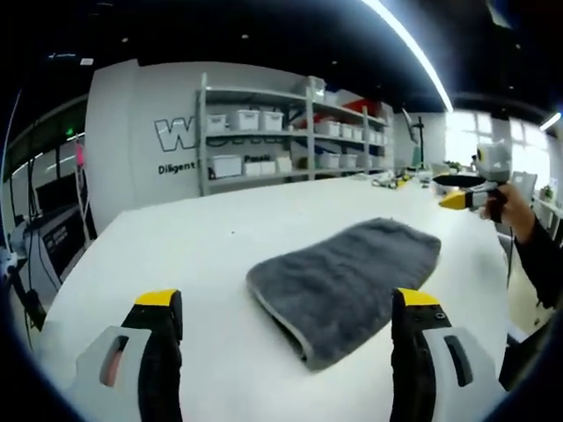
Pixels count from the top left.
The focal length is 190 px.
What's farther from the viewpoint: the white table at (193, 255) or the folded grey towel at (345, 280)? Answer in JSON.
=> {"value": "white table"}
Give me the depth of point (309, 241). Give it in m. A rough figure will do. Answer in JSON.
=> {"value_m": 0.41}
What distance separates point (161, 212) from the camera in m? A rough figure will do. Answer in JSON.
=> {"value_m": 0.68}
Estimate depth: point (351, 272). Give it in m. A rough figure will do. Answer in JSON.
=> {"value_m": 0.24}
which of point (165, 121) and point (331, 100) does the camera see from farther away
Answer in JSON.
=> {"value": "point (331, 100)"}
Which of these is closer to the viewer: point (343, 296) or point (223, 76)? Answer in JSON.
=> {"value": "point (343, 296)"}
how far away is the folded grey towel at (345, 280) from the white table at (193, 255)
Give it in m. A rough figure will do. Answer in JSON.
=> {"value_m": 0.30}
